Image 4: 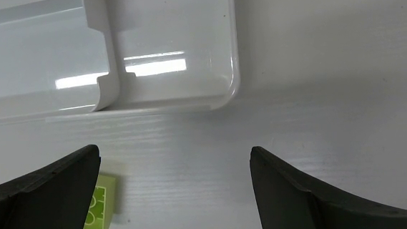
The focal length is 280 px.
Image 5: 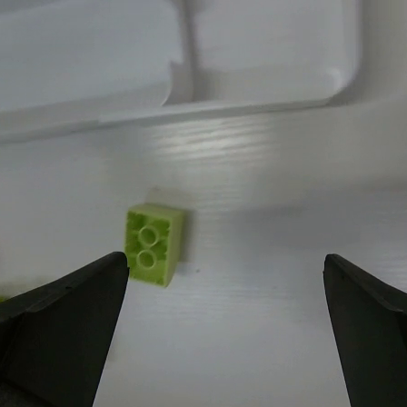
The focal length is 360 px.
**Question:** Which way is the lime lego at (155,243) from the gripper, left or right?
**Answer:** left

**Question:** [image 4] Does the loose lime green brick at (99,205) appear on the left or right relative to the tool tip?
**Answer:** left

